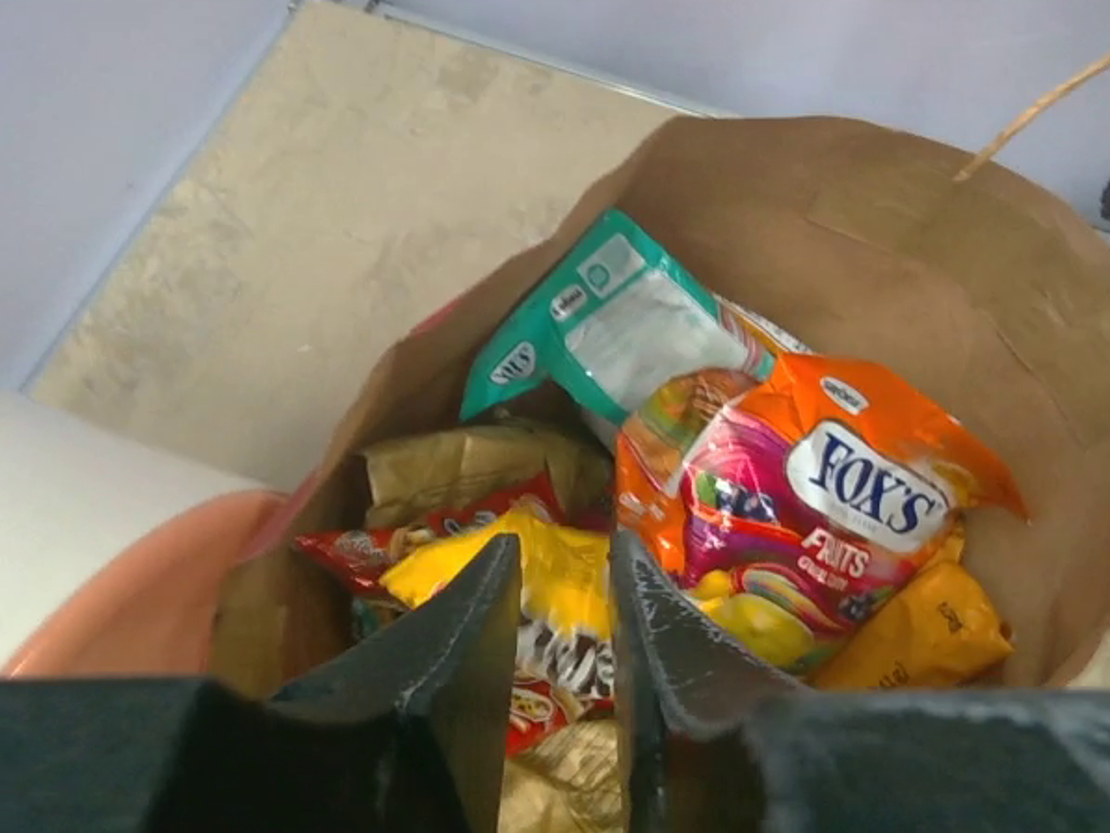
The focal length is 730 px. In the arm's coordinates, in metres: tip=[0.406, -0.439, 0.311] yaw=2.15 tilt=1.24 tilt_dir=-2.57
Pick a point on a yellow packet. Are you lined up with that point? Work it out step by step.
Yellow packet: at (936, 636)
Where the gripper would land, going straight down: (566, 610)
Gap right in the image ≈ 0.146 m
Gap up in the image ≈ -0.001 m
Image right, in the arm's axes = (cos(yaw), sin(yaw)) = (cos(2.15), sin(2.15)) = (-0.547, 0.837)
Image up, in the arm's axes = (-sin(yaw), cos(yaw)) = (-0.837, -0.547)
Move = gap right × image right + gap up × image up = 0.146 × (-0.547, 0.837) + (-0.001) × (-0.837, -0.547) = (-0.079, 0.123) m
Goal = tip + move = (0.406, -0.439) + (-0.079, 0.123) = (0.327, -0.316) m
Length of the move = √((-0.079)² + 0.123²) = 0.146 m
Lined up (within 0.02 m)? 0.146 ≥ 0.02, so no
